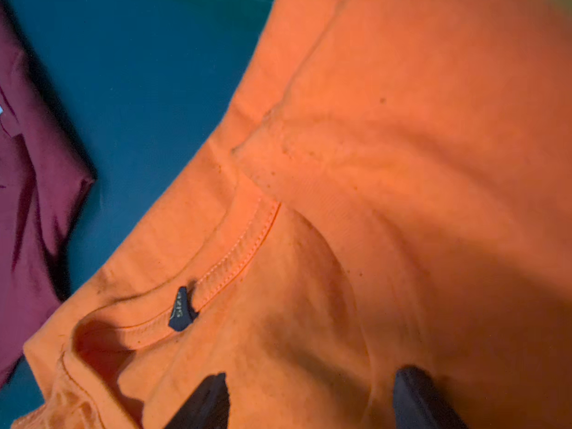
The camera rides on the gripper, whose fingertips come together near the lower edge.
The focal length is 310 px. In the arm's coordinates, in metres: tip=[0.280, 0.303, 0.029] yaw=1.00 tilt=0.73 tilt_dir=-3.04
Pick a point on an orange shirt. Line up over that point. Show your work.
Orange shirt: at (448, 198)
Spot straight below the gripper: (319, 391)
Gap right in the picture ≈ 0.041 m
Gap up in the picture ≈ 0.058 m
Picture right, in the arm's axes = (cos(yaw), sin(yaw)) = (cos(1.00), sin(1.00)) = (0.540, 0.841)
Picture up, in the arm's axes = (-sin(yaw), cos(yaw)) = (-0.841, 0.540)
Move = gap right * picture right + gap up * picture up = 0.041 * (0.540, 0.841) + 0.058 * (-0.841, 0.540) = (-0.027, 0.066) m
New position = tip + move = (0.280, 0.303) + (-0.027, 0.066) = (0.253, 0.369) m
Length of the move = sqrt((-0.027)^2 + 0.066^2) = 0.071 m
Lined up to begin with (within 0.02 m)? 0.071 >= 0.02, so no
